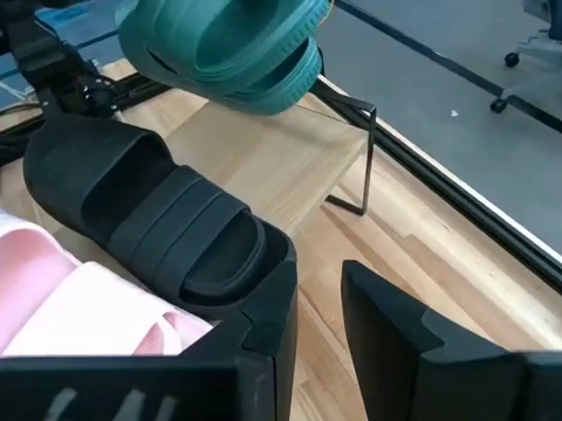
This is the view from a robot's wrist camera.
Operator question: how far should I jog the arm left/right and up/down to center on the pink slide at column 5, row 298, in centimeters? Just the number. Positive means right and down.
=> (-21, 9)
Quick check: fingertips to the pink slide at column 5, row 298, along the approach axis, how far, in centimeters? Just the number.
=> 13
